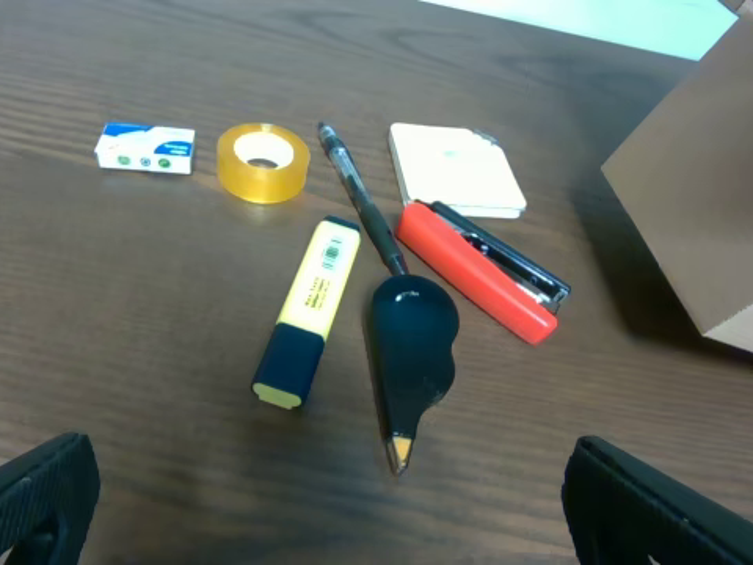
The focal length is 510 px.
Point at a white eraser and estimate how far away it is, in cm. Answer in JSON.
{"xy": [148, 148], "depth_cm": 29.3}
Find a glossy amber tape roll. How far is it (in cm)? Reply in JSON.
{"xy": [264, 162], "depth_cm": 31.4}
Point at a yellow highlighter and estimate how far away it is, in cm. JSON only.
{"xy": [309, 311], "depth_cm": 24.1}
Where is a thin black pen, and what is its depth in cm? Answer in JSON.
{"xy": [352, 185], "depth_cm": 31.5}
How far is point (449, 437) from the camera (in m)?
0.231
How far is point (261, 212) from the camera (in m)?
0.298
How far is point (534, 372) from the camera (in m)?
0.262
